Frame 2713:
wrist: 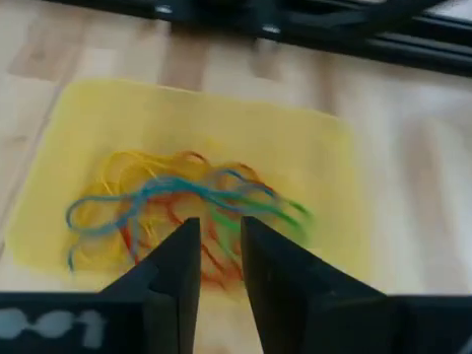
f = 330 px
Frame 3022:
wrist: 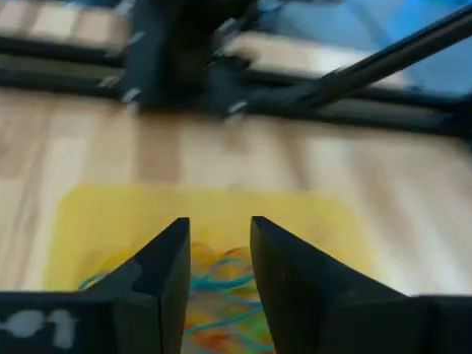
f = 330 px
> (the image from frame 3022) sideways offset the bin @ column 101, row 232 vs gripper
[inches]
3.1 in to the left
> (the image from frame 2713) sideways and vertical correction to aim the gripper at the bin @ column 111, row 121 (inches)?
2.9 in to the left, then 0.3 in up
